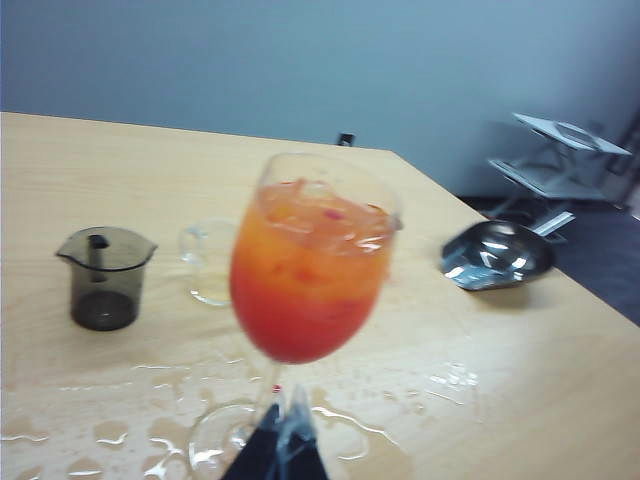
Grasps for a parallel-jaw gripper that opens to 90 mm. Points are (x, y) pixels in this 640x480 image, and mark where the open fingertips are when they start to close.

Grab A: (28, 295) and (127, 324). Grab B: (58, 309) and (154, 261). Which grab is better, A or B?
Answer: B

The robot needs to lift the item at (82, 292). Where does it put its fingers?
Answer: [[39, 276], [167, 281]]

